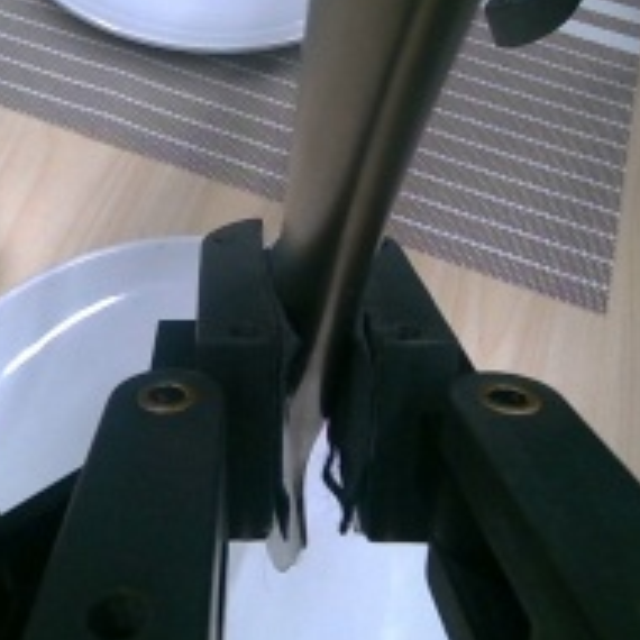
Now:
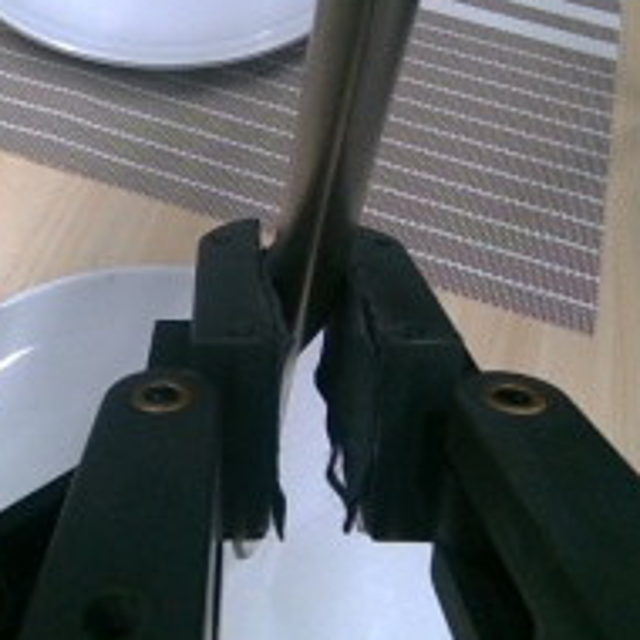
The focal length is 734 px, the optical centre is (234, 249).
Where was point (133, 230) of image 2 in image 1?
[178, 203]
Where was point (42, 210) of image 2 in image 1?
[94, 182]
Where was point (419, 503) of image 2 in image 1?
on the gripper
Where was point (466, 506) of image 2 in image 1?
on the gripper
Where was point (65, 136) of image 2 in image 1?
[115, 113]
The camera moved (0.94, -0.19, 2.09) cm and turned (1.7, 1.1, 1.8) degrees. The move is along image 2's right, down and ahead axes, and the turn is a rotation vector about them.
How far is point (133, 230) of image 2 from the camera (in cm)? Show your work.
Match in image 1: (178, 203)
Lens distortion: small
Corrected for the turn = (178, 203) rotated by (-1.7, -1.1, -1.8) degrees = (163, 227)
Shift in x = 163 − 133 = 30 px
Pixels from centre = 163 − 234 = -71 px
Depth = (focal length × move right − pixels from centre × move ahead) / shift = (734 × 0.94 − (-71) × 2.09) / 30 = (689.96 − (-148.39)) / 30 = 838.35 / 30 = 27.9 cm
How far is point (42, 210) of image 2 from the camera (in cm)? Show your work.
Match in image 1: (94, 182)
Lens distortion: small
Corrected for the turn = (94, 182) rotated by (-1.7, -1.1, -1.8) degrees = (78, 208)
Shift in x = 78 − 42 = 36 px
Pixels from centre = 78 − 234 = -156 px
Depth = (focal length × move right − pixels from centre × move ahead) / shift = (734 × 0.94 − (-156) × 2.09) / 36 = (689.96 − (-326.04)) / 36 = 1016 / 36 = 28.2 cm
